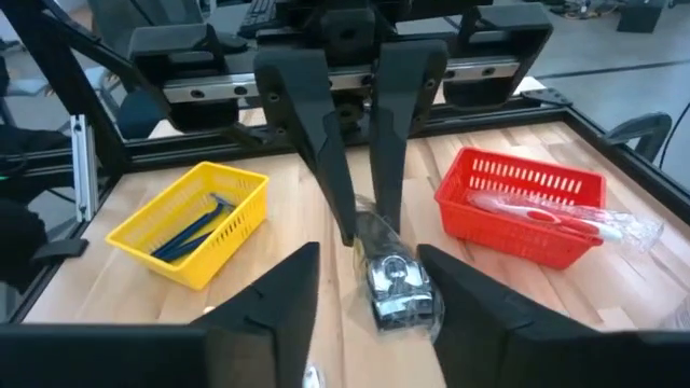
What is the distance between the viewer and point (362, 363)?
297 mm

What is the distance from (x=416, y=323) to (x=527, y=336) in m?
0.03

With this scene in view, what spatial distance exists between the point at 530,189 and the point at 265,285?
0.42 m

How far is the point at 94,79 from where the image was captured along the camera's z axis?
153.3 centimetres

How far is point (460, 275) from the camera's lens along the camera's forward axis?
8.2 centimetres

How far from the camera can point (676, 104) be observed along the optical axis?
2.23 m

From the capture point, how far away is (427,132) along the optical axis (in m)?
0.56

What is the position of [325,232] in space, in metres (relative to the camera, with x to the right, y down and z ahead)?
(-0.021, 0.044, 0.422)

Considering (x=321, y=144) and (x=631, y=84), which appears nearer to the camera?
(x=321, y=144)

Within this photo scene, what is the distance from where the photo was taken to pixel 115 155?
54.1cm

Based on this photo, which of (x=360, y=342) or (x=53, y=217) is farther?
(x=53, y=217)

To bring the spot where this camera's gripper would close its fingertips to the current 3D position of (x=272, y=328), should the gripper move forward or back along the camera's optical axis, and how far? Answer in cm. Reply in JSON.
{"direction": "back", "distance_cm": 5.1}

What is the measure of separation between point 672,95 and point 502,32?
309.5 centimetres

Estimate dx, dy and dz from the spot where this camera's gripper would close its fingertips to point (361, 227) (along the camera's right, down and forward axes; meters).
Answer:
(-0.003, -0.006, 0.023)

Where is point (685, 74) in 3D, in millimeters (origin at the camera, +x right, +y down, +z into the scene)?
(2503, -885, 2529)

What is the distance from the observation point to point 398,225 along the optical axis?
133 millimetres

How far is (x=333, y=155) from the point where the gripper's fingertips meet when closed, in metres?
0.05

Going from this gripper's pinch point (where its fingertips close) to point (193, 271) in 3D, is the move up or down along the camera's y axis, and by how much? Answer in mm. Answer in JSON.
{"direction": "down", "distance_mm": 56}

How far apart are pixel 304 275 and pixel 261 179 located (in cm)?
35.2

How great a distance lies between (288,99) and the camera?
145mm

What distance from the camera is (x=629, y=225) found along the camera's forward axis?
0.929ft

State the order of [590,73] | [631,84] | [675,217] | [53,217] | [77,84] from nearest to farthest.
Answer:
[675,217] → [77,84] → [53,217] → [631,84] → [590,73]

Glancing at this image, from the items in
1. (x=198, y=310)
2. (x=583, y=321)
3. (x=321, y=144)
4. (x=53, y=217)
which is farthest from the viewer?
(x=53, y=217)

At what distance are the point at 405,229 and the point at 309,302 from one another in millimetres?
337

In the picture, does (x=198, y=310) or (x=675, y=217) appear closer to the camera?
(x=198, y=310)

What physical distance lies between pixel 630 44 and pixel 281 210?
394.4cm

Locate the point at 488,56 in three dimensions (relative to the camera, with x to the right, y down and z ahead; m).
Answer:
(0.072, -0.068, 0.169)
